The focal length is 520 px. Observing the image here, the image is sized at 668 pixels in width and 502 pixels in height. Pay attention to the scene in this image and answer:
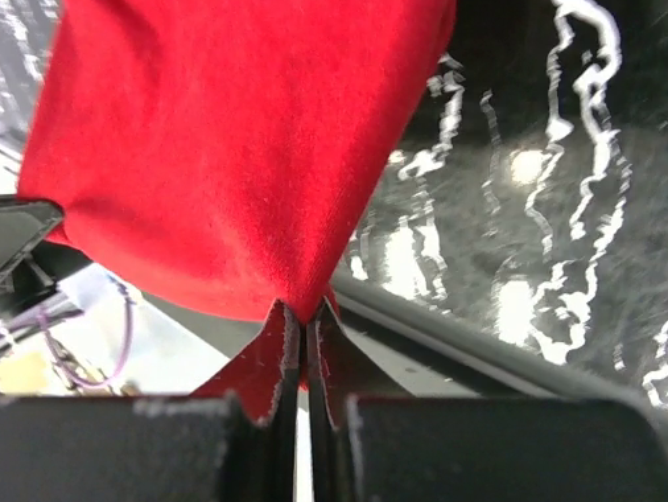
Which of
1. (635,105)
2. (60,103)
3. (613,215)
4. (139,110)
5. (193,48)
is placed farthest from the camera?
(60,103)

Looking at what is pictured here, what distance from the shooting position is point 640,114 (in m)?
0.153

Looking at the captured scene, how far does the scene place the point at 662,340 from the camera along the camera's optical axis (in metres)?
0.185

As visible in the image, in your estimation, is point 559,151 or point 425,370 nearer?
point 559,151

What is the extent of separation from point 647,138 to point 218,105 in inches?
6.23

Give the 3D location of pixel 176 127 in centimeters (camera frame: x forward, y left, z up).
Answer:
(23.9, 7.5, 5.8)

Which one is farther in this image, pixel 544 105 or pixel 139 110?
pixel 139 110

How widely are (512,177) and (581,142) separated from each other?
0.093 ft

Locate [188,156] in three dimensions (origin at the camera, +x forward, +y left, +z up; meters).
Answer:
(0.234, 0.067, 0.044)

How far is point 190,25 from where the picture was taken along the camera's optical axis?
0.223 meters

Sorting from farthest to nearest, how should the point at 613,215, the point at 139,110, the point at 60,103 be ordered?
1. the point at 60,103
2. the point at 139,110
3. the point at 613,215

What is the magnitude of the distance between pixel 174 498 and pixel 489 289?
0.673 feet

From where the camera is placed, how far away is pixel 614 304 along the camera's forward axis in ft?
0.625

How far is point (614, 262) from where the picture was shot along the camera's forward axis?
182mm

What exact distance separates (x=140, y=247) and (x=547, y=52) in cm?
19.4

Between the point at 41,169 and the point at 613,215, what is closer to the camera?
the point at 613,215

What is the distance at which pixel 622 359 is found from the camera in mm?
200

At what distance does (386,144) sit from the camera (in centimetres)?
16.8

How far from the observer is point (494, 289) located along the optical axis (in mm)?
225

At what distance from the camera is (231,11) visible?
206 mm

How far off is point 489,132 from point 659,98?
5.4 cm

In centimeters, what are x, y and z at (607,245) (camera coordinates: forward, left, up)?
(18.1, -9.4, 0.2)

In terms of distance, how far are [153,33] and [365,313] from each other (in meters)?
0.186
